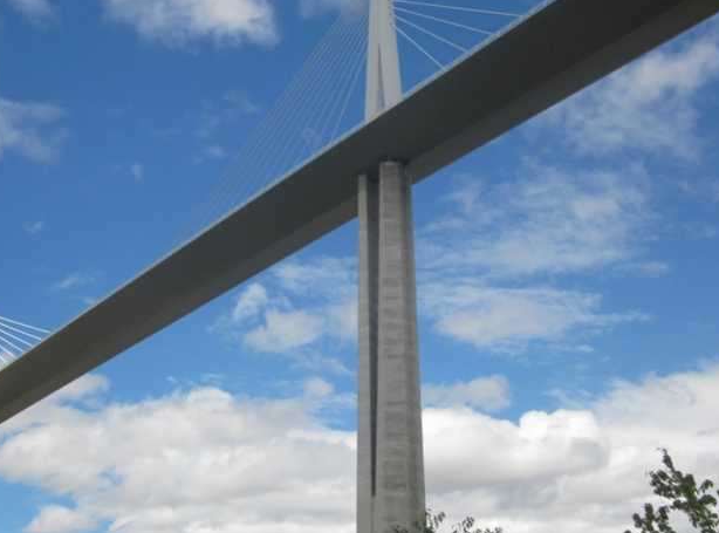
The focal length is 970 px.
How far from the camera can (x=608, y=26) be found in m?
21.5

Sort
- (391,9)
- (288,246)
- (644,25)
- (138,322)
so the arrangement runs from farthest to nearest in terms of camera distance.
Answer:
(138,322)
(288,246)
(391,9)
(644,25)

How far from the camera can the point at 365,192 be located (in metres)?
26.4

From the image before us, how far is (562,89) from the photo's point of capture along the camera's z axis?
23530mm

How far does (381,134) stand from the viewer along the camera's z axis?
24.8 meters

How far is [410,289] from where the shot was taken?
79.0 feet

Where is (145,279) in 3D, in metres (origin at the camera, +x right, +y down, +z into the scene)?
(-7.50, 0.45, 33.67)

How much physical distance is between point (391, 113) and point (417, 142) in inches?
66.4

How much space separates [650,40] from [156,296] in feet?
67.3

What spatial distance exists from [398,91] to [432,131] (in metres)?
1.33

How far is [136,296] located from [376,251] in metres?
13.1

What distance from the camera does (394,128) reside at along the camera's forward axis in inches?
964

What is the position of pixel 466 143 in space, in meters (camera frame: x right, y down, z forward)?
(2.76, -3.19, 25.49)

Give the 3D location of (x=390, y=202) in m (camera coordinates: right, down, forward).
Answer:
(0.79, -1.67, 25.29)

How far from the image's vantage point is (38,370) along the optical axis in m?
43.1

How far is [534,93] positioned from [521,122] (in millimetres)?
1327

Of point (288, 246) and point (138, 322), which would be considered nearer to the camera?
point (288, 246)

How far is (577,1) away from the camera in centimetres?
2043

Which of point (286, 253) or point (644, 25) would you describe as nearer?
point (644, 25)

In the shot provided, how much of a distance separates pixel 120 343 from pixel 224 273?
31.2 feet

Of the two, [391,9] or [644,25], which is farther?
[391,9]

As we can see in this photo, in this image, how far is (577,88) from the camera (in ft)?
77.2

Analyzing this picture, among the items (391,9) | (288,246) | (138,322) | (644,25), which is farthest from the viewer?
(138,322)
